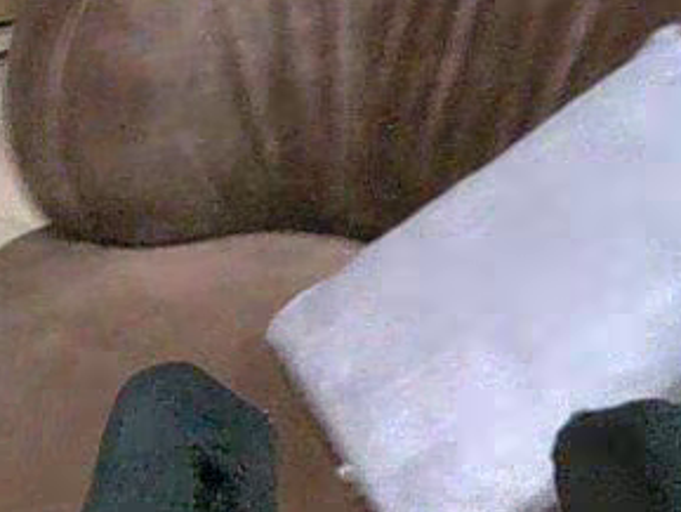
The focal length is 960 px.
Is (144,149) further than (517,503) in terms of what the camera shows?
Yes

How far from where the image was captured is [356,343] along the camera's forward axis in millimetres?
638

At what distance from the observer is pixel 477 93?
2.821 feet

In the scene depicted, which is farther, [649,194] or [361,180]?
[361,180]

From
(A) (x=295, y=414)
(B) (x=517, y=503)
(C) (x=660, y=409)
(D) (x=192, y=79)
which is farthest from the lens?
(D) (x=192, y=79)

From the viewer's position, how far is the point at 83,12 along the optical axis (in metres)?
0.829

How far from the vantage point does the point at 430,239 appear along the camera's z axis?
65.5 centimetres

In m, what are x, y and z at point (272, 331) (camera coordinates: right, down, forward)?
(-0.053, 0.061, 0.752)

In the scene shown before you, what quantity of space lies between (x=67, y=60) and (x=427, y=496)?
0.498 m

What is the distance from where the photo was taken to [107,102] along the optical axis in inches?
33.24

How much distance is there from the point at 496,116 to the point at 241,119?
0.231 metres

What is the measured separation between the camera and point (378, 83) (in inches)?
35.06

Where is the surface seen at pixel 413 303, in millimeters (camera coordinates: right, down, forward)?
(49, 32, 626)

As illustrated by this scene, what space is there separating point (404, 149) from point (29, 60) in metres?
0.338

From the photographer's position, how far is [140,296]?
818 millimetres

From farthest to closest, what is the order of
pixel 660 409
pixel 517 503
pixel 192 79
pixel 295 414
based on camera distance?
pixel 192 79
pixel 295 414
pixel 517 503
pixel 660 409

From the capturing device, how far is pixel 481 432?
0.561 meters

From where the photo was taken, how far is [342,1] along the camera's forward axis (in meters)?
0.882

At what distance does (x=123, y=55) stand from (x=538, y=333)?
1.499 ft

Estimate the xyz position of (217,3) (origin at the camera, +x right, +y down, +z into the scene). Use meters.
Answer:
(-0.106, -0.218, 0.861)

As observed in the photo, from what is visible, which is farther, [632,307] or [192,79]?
[192,79]

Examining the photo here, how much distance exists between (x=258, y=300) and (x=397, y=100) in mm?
226

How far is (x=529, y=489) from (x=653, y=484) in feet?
1.631
